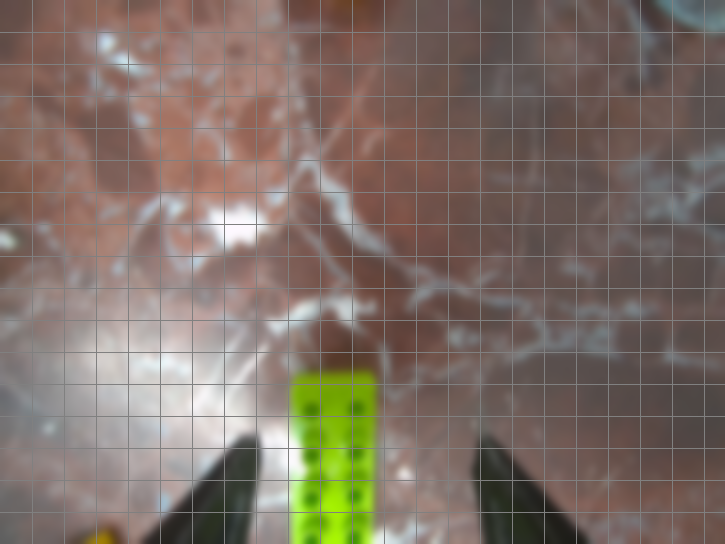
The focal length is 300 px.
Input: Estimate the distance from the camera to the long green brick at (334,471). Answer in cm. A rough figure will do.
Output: 12 centimetres
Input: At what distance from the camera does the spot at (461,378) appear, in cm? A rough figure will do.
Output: 13 centimetres
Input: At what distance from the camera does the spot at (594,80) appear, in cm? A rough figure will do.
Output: 13 centimetres
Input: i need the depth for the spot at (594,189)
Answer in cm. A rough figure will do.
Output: 13 centimetres
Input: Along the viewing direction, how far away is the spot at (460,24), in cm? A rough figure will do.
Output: 12 centimetres
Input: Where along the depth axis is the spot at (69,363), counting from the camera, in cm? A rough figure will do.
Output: 11 centimetres
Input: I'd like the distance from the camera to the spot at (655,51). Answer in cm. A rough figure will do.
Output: 13 centimetres
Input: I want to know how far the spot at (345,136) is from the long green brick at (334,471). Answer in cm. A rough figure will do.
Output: 12 centimetres
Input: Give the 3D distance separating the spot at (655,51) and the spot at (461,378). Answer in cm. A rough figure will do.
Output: 15 centimetres
